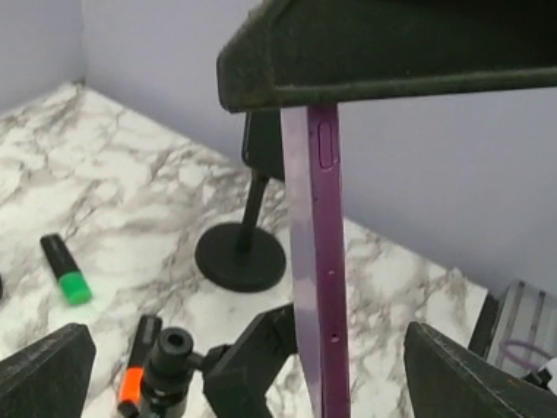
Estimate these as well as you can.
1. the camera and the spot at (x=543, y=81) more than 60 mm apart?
yes
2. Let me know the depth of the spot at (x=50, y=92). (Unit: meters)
I'd say 0.910 m.
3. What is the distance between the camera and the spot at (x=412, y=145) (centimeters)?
The spot at (x=412, y=145) sits about 76.2 cm away.
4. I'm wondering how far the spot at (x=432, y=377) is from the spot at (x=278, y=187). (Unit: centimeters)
roughly 72.8 cm
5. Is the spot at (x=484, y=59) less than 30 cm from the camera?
yes
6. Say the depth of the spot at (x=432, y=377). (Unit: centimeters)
Depth: 12.2 cm.
